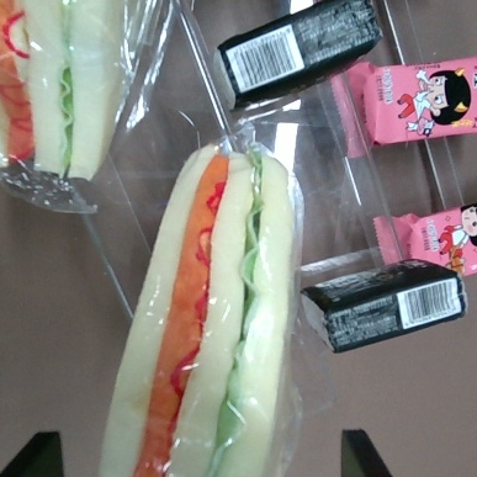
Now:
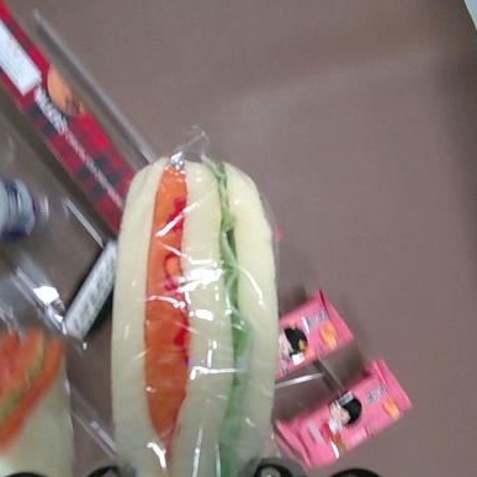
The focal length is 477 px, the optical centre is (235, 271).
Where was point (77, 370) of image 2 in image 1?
hidden
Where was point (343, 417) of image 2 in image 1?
[474, 227]
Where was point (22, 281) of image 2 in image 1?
out of view
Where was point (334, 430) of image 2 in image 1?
[456, 241]
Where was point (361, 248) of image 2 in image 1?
out of view
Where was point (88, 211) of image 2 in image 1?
out of view
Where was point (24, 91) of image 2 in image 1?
out of view
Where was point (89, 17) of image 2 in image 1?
out of view
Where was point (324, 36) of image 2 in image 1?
out of view
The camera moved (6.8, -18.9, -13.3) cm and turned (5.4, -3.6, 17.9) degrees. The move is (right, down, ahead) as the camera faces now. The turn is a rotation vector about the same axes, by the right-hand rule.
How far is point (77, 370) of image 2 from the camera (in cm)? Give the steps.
Same point in image 1: hidden, so can't triangulate
Depth by eye ≈ 48.6 cm
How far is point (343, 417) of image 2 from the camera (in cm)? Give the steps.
Same point in image 1: (474, 227)
Lens distortion: small
Without the rotation = (474, 227) rotated by (-5.4, 3.6, -17.9) degrees = (490, 193)
Disparity in y = 193 - 417 = -224 px
Pixels from centre = 193 - 271 = -78 px
Depth = (focal length · move down - pixels from centre · move ahead) / disparity = (477 · (-18.9) - (-78) · (-13.3)) / (-224) = (-9015.3 - 1037.4) / (-224) = -10052.7 / (-224) = 44.9 cm
